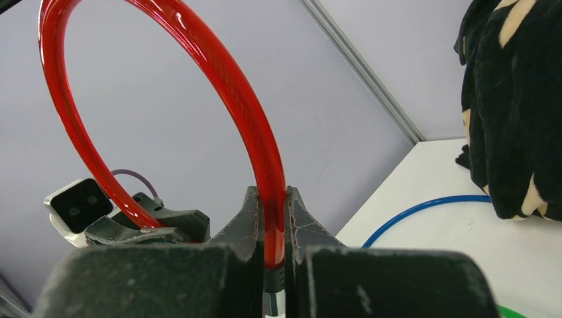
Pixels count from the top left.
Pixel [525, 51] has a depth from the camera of 350 millimetres.
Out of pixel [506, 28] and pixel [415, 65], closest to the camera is pixel [506, 28].
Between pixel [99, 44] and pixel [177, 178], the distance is 361 millimetres.
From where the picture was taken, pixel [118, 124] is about 677 millimetres away.
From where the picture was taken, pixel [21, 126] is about 625 millimetres away.
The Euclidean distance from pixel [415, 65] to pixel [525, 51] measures 371 millimetres.
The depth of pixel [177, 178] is 715 millimetres.
